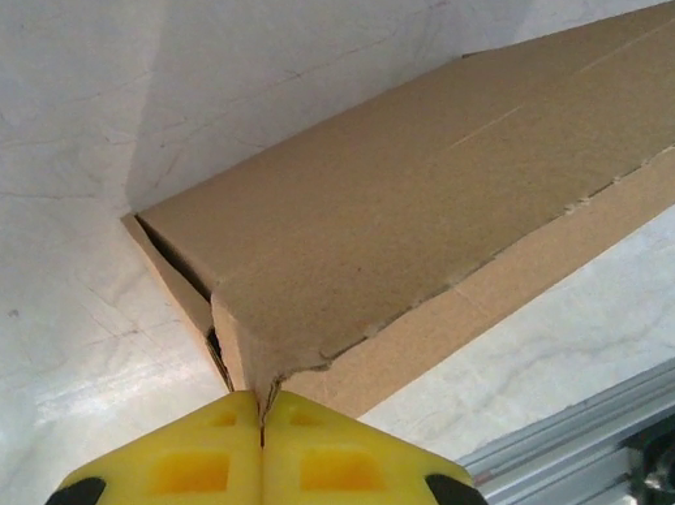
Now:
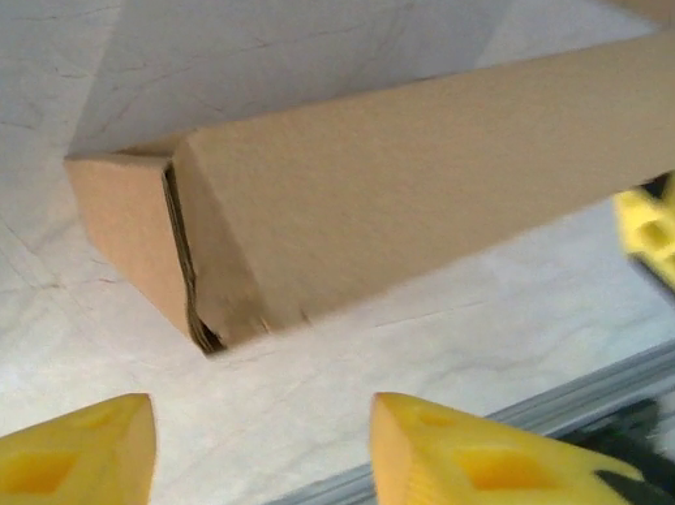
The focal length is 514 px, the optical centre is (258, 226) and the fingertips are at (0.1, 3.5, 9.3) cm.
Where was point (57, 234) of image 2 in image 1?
[130, 286]
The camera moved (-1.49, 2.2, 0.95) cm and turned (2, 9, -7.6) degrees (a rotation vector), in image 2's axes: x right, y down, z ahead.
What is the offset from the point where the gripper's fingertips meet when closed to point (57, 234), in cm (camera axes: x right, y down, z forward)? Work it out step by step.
Same point in image 1: (130, 286)
Lens distortion: small
Corrected for the turn = (130, 286) rotated by (-2, -9, 7.6) degrees = (31, 284)
Disparity in y = 284 - 234 = 50 px
Pixels from centre = 284 - 226 = 58 px
Depth = (focal length × move down - pixels from centre × move ahead) / disparity = (514 × 2.2 - 58 × 0.95) / 50 = (1130.8 - 55.1) / 50 = 1075.7 / 50 = 21.5 cm
Right of the camera = (x - centre x) × depth / focal length = (57 - 258) × 21.5 / 514 = -8.4 cm
Down from the camera = (y - centre y) × depth / focal length = (234 - 226) × 21.5 / 514 = 0.3 cm
Offset = (right, down, depth) - fingertips = (-8.4, 0.3, 21.5) - (0.1, 3.5, 9.3) = (-8.5, -3.2, 12.2) cm
Is that point where the fingertips would close? no
